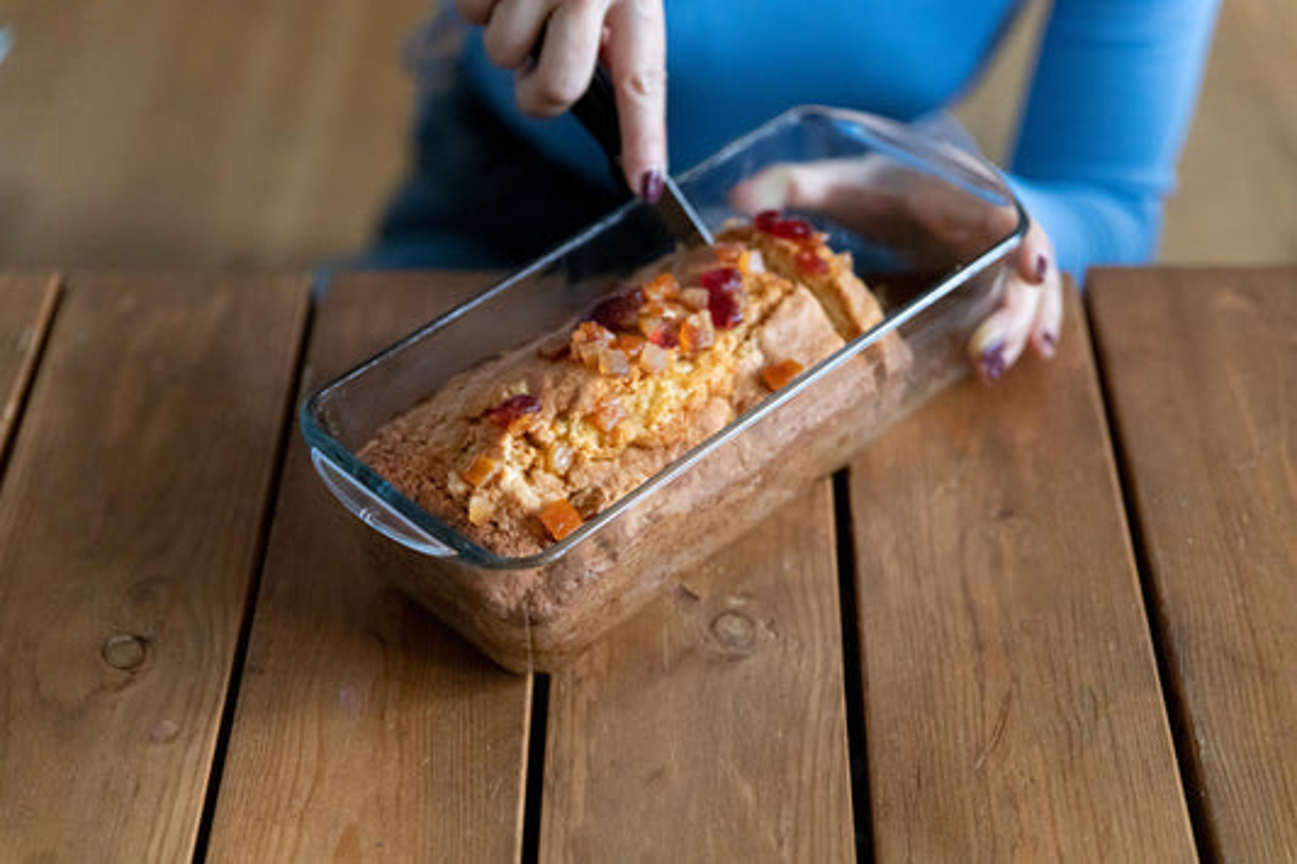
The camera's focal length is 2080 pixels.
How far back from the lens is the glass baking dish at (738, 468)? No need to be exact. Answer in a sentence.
I'd say 69 cm.
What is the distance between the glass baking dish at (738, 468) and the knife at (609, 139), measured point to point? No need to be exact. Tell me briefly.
About 15 cm apart.
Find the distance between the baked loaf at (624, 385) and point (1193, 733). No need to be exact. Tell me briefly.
approx 22 cm
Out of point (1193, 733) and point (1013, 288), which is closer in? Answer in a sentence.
Point (1193, 733) is nearer the lens.
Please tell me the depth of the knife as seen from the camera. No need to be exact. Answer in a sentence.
Its depth is about 76 cm.
